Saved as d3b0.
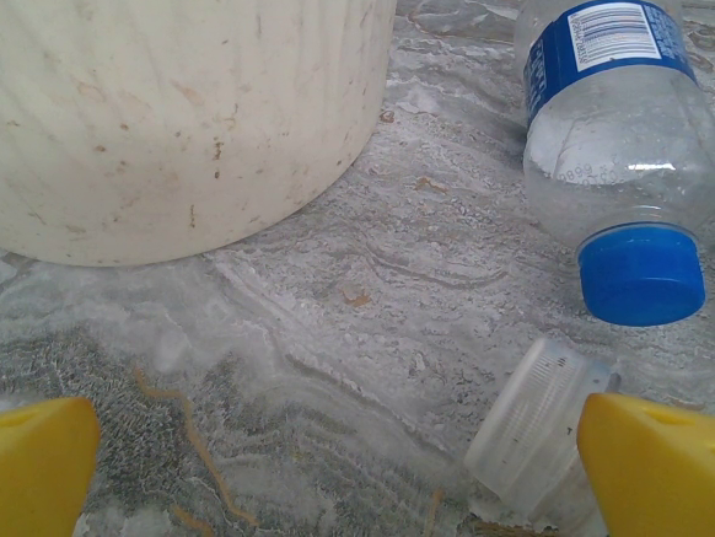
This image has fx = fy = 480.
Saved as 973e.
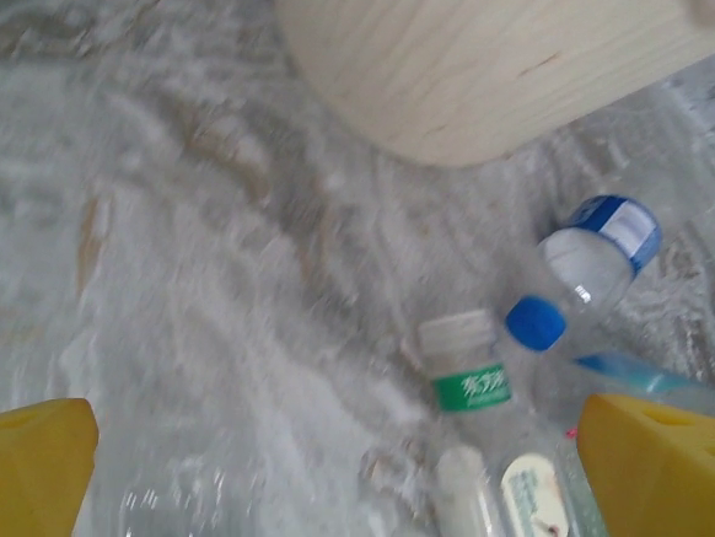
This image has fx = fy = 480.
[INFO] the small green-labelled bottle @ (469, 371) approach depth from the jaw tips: 12.6 centimeters
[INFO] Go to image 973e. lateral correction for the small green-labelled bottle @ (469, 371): Right 7.0 centimeters
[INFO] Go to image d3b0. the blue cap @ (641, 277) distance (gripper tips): 9.8 centimeters
